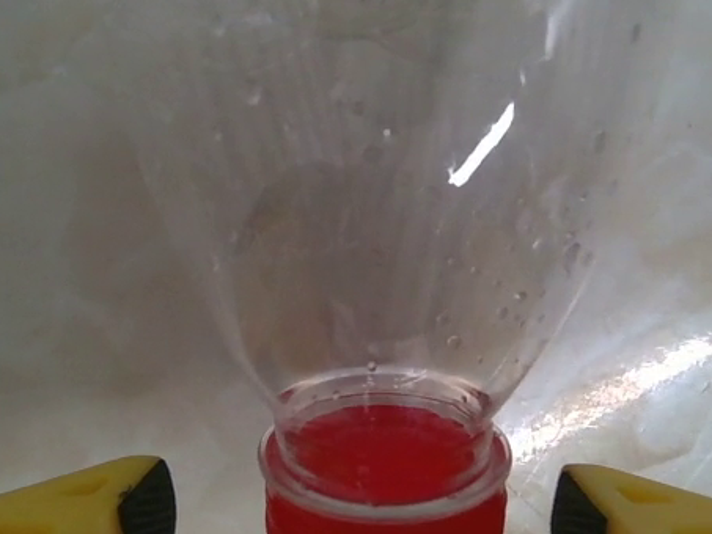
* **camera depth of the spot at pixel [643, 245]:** 11 centimetres
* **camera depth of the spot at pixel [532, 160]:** 11 centimetres
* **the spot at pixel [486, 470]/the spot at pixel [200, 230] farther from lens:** the spot at pixel [200, 230]
